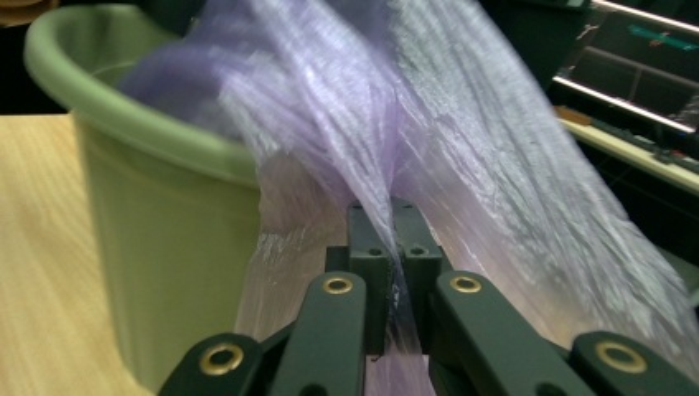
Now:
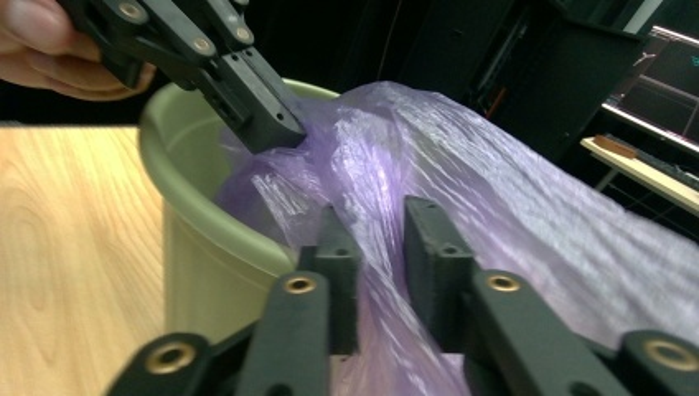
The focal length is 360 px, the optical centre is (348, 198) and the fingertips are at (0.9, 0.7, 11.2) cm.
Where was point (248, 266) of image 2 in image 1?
[173, 167]
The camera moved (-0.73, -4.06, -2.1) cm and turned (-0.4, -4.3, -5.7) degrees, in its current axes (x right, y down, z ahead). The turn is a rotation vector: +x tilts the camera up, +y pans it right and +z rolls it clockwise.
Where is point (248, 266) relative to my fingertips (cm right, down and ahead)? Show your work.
Same point in image 1: (173, 167)
Lens distortion: small
With the camera's turn undone = (173, 167) rotated by (0.4, 4.3, 5.7) degrees = (209, 150)
Parallax in y = 150 − 266 = -116 px
Pixels from centre = 150 − 198 = -48 px
Depth = (focal length × move down − pixels from centre × move ahead) ÷ parallax = (360 × (-4.06) − (-48) × (-2.1)) ÷ (-116) = (-1461.6 − 100.8) ÷ (-116) = -1562.4 ÷ (-116) = 13.5 cm
Right of the camera = (x − centre x) × depth ÷ focal length = (248 − 348) × 13.5 ÷ 360 = -3.8 cm
Down from the camera = (y − centre y) × depth ÷ focal length = (266 − 198) × 13.5 ÷ 360 = 2.5 cm
From the fingertips = (right, down, depth) − fingertips = (-3.8, 2.5, 13.5) − (0.9, 0.7, 11.2) = (-4.7, 1.8, 2.3) cm
Is that point where the fingertips would close? no
